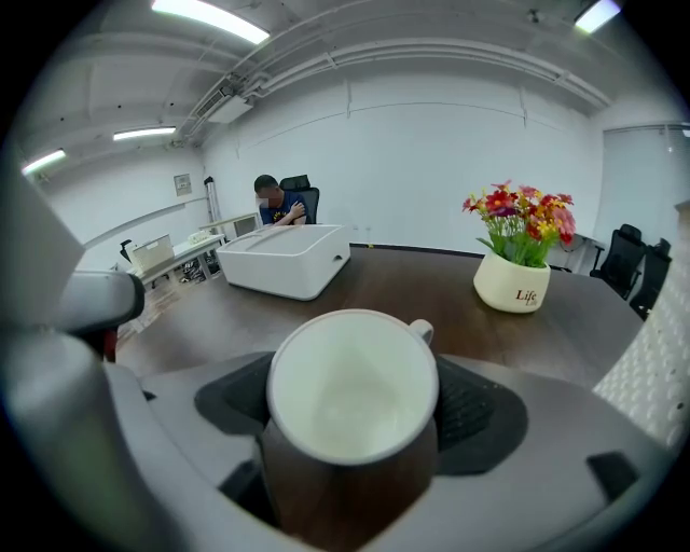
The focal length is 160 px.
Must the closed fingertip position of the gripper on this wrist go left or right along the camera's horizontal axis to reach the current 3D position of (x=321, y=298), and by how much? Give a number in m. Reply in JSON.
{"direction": "left", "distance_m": 0.045}

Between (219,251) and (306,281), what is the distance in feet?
0.736

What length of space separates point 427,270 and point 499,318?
0.168 meters

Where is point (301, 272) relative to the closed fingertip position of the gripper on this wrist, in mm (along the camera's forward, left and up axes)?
(129, 69, 57)

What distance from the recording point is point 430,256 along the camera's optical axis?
383 mm

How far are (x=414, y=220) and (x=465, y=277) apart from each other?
218.0 cm

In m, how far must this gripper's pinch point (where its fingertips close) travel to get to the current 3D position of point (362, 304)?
0.141

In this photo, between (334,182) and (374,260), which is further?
(334,182)

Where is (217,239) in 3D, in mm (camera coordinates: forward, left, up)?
(955, 971, 251)

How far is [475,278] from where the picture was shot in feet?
0.814

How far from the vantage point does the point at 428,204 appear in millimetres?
2029

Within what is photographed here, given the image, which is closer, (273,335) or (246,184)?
(273,335)

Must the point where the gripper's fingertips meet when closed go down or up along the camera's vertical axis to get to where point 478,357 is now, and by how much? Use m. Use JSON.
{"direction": "down", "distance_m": 0.040}

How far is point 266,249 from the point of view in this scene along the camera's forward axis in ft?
1.006

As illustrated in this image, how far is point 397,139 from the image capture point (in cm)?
175.5

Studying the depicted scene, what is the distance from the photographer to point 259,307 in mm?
252

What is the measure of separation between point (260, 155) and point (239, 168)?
2.322 feet

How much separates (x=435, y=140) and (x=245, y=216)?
345.0 cm

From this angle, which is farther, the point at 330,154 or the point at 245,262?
the point at 330,154

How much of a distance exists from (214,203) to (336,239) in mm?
4996

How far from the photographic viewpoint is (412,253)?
1.319 ft

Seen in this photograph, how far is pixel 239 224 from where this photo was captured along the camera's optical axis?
3.288 m

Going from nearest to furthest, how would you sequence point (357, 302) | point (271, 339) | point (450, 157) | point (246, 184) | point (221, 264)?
point (271, 339)
point (357, 302)
point (221, 264)
point (450, 157)
point (246, 184)

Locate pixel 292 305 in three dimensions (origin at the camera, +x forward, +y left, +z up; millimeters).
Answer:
(254, 98, -50)

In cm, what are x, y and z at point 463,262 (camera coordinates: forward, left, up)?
(34.4, -26.3, 3.0)

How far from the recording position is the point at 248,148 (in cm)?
242.4

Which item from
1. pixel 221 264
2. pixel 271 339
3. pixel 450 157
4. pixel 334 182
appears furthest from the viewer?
pixel 334 182
